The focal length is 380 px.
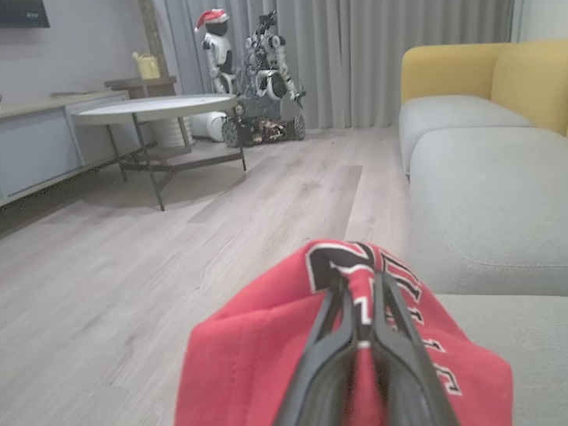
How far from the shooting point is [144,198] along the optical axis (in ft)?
7.376

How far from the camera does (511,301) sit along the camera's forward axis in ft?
1.363

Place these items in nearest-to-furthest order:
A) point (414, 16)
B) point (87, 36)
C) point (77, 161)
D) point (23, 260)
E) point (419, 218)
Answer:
point (419, 218) < point (23, 260) < point (77, 161) < point (87, 36) < point (414, 16)

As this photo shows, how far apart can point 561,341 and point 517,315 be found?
5.8cm

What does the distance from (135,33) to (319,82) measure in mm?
1546

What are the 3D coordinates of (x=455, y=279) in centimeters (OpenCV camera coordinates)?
(29.1, 11.2, 60.0)

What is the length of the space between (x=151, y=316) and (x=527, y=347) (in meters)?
1.066

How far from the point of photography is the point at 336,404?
0.209ft

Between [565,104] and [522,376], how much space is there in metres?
1.540

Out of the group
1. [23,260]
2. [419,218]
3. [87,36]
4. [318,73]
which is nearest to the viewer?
[419,218]

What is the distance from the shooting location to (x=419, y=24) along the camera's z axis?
3323 millimetres

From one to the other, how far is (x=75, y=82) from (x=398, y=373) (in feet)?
10.422

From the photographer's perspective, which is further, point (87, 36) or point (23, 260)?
point (87, 36)

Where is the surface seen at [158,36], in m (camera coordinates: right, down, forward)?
(-0.940, -1.356, 3.297)

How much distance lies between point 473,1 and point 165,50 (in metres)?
2.745

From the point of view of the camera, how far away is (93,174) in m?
2.923

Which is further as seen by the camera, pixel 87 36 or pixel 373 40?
pixel 373 40

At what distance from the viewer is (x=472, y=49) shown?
2512 millimetres

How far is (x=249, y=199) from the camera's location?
6.692ft

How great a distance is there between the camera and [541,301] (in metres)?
0.404

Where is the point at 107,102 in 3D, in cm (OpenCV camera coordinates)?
(-101.1, -64.1, 251.9)

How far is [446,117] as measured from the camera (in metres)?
1.775
